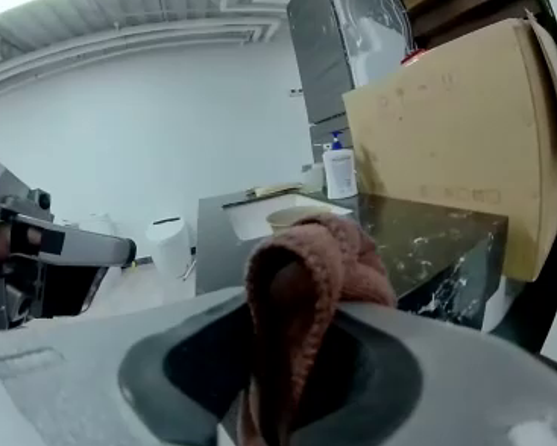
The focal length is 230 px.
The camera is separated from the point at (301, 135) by 283.0 centimeters.
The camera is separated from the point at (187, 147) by 242.2 centimeters.
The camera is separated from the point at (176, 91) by 223.0 centimeters.
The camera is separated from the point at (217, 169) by 258.6 centimeters.
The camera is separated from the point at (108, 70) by 190.5 centimeters.
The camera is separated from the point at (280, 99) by 263.2 centimeters.
